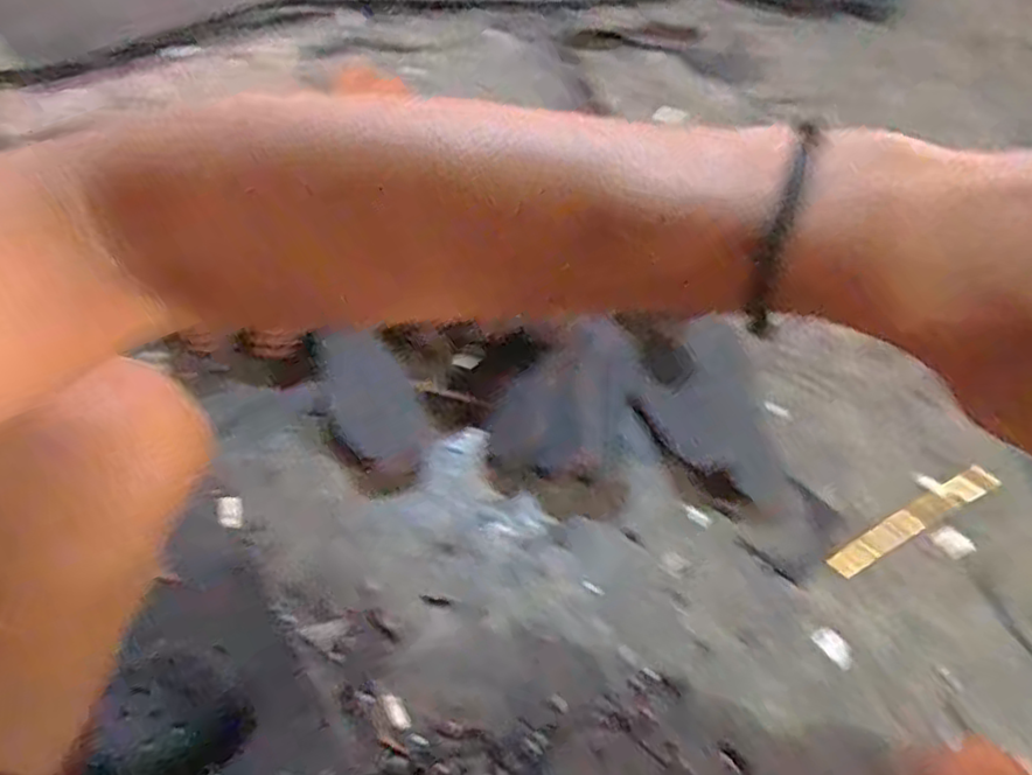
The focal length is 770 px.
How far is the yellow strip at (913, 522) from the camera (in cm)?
77.9
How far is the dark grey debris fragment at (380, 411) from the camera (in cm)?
80.0
